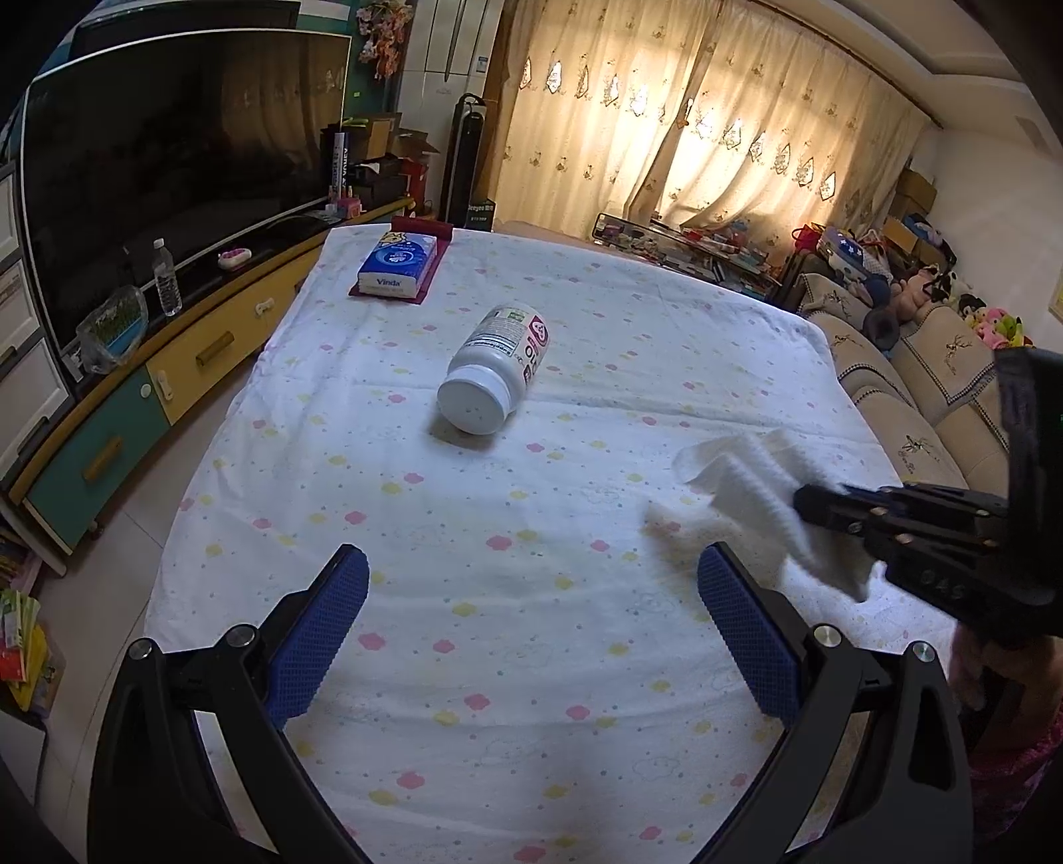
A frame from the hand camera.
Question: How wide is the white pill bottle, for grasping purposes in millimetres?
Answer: For the white pill bottle, the width is 45 millimeters.

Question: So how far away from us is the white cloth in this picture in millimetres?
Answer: The white cloth sits 166 millimeters from the camera.

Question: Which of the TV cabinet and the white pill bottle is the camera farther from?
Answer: Of the two, the TV cabinet and the white pill bottle, the farther is the TV cabinet.

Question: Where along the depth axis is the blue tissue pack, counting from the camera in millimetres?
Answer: The blue tissue pack is at a depth of 311 millimeters.

